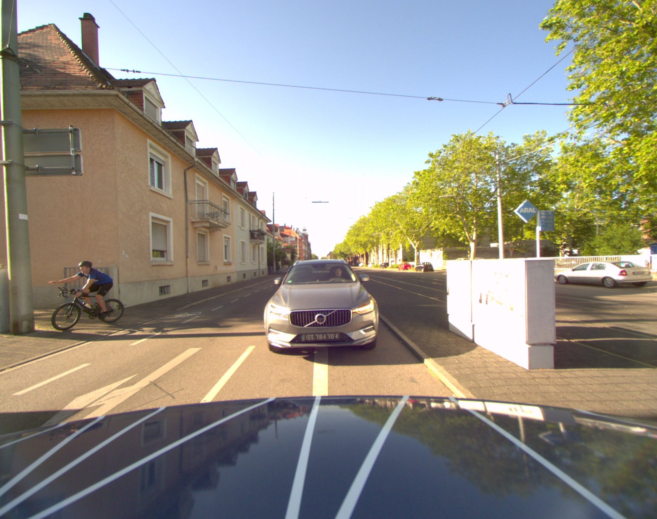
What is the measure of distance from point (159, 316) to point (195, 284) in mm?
5922

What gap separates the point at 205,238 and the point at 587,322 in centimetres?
1751

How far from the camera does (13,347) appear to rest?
516 cm

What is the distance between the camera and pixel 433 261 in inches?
1896

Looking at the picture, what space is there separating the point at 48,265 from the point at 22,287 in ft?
14.6

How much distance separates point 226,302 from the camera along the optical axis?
11.6 m

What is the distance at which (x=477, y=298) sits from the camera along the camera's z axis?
4269 millimetres

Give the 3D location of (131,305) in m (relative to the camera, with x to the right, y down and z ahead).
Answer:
(-7.49, 1.76, 9.50)

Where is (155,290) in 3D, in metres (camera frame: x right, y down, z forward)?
(-7.51, 1.37, 10.92)

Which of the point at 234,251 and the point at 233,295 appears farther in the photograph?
the point at 234,251

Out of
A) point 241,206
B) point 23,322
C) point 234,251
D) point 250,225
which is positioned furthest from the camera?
point 250,225

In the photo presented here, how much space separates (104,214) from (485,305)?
11703mm

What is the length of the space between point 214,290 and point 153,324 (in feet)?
27.6

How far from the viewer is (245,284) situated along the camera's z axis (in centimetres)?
2036

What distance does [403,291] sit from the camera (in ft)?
43.5

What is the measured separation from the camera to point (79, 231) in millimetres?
8903

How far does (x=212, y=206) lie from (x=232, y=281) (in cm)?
643

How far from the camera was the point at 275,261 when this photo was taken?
38547mm

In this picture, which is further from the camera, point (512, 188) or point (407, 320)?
point (512, 188)

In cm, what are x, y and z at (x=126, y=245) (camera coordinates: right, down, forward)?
(-761, -51, 946)

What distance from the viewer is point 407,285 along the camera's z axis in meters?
16.7

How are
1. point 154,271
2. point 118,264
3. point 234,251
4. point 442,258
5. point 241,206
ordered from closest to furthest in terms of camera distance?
point 118,264 → point 154,271 → point 234,251 → point 241,206 → point 442,258

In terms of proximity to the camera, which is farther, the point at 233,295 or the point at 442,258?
the point at 442,258
